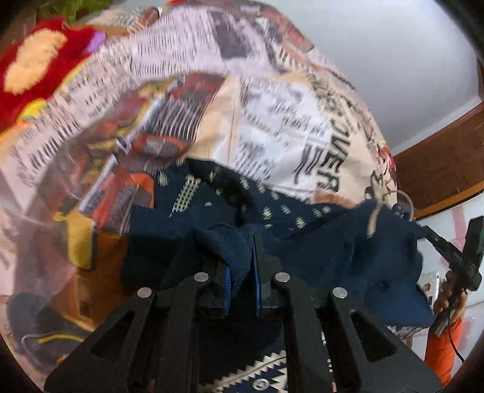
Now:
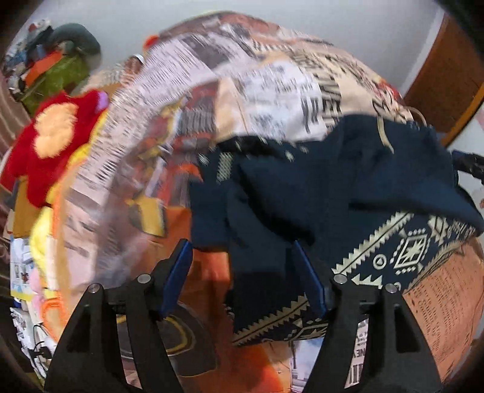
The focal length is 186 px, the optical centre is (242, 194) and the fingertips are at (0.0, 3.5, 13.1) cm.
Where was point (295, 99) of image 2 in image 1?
[299, 139]
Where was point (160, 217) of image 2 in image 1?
[89, 245]
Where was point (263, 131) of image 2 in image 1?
[247, 163]
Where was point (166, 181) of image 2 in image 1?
[108, 194]
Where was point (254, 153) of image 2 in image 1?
[226, 191]
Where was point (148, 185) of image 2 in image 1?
[86, 194]
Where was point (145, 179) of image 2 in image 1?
[83, 183]
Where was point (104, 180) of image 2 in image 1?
[38, 169]
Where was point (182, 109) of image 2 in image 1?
[166, 96]
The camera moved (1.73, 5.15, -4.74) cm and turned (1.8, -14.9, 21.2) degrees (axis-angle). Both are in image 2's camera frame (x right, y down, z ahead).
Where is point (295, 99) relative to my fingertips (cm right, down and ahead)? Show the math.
In image 1: (299, 139)
Lens distortion: too large to triangulate
Depth ~ 25.0 cm
Right of the camera ~ 8.1 cm
Down from the camera ~ -14.5 cm
From the fingertips = (right, down, depth) - fingertips = (8.1, -14.5, 25.0) - (0.0, 3.5, 13.1) = (8.1, -18.0, 11.9) cm
Between the fingers? no
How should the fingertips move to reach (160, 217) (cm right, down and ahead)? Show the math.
In image 1: (89, 245)
Lens distortion: too large to triangulate
Depth ~ 16.4 cm
Right of the camera ~ -7.9 cm
Down from the camera ~ 2.2 cm
From the fingertips = (right, down, depth) - fingertips = (-7.9, 2.2, 16.4) - (0.0, 3.5, 13.1) = (-7.9, -1.3, 3.3) cm
Between the fingers? no
